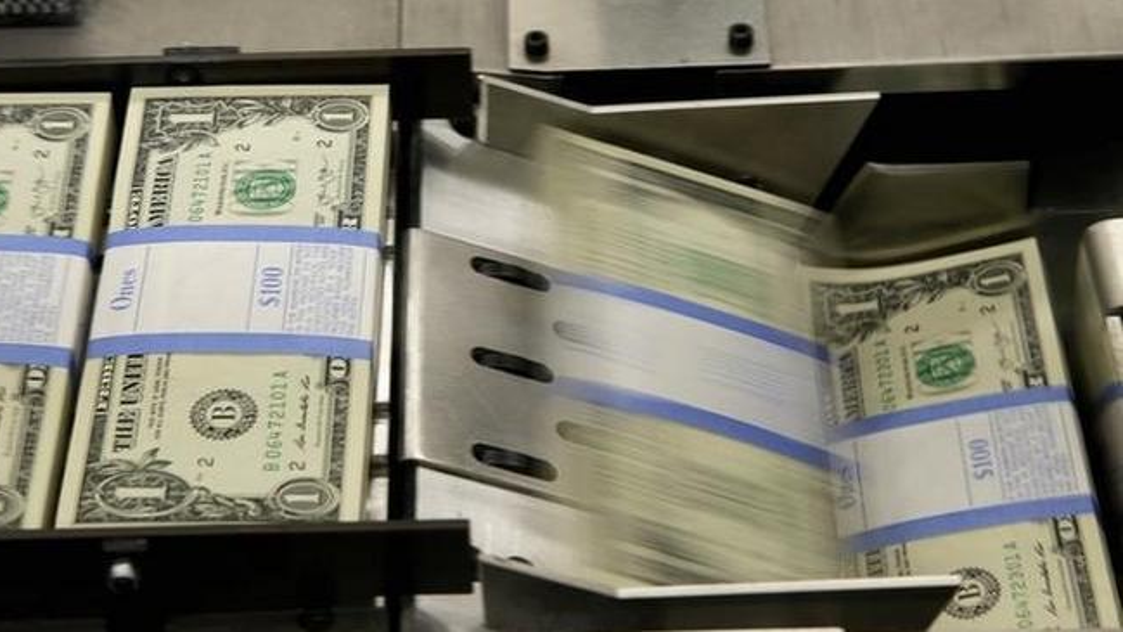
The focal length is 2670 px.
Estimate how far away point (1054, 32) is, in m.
0.705
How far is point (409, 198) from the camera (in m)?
0.696
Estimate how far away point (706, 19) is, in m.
0.710
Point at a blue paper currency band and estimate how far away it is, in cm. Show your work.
Position in the image: (231, 343)
Edge pixels: (89, 343), (372, 347)
Apparent size = sqrt((372 - 89)^2 + (347 - 343)^2) = 283 px
Physical size: about 6.7 cm
Distance from the camera = focal length * physical size / apparent size = 2670 * 6.7 / 283 = 63.2 cm
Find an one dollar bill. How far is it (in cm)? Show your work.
Position in the image: (237, 395)
Edge pixels: (196, 520), (275, 87)
Apparent size = sqrt((275 - 196)^2 + (520 - 87)^2) = 440 px
Physical size: about 10.4 cm
Distance from the camera = focal length * physical size / apparent size = 2670 * 10.4 / 440 = 63.1 cm
